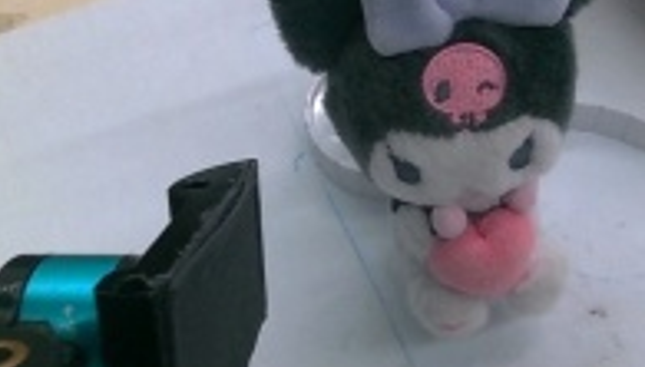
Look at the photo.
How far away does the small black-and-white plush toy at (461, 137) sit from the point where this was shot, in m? 0.17
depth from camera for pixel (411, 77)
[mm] 163
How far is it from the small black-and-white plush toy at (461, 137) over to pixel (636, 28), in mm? 132
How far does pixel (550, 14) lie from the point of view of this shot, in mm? 159
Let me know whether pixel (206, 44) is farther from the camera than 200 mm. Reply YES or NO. YES.
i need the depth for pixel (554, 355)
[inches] 9
